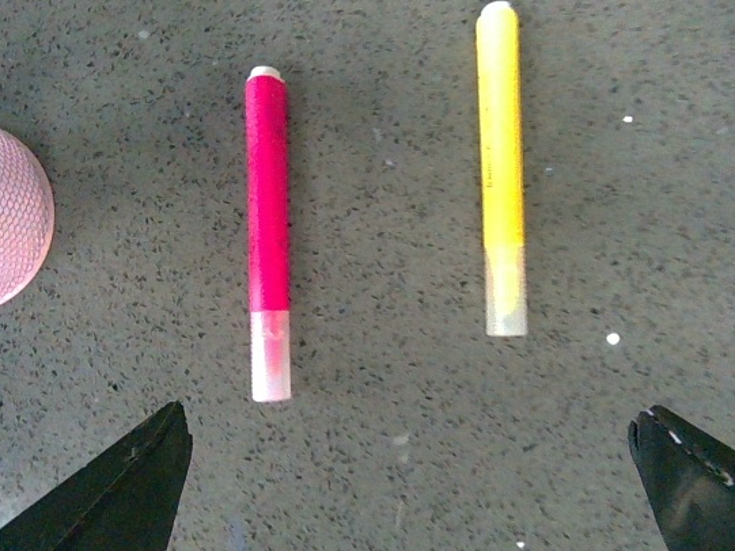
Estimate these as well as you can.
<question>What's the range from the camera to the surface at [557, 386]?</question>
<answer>about 216 millimeters</answer>
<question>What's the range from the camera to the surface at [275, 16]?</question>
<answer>about 230 millimeters</answer>
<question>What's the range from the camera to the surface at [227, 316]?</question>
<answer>about 221 millimeters</answer>
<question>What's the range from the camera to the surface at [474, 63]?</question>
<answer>about 227 millimeters</answer>
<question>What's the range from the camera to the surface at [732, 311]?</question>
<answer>about 217 millimeters</answer>
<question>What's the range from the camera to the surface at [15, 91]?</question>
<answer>about 229 millimeters</answer>
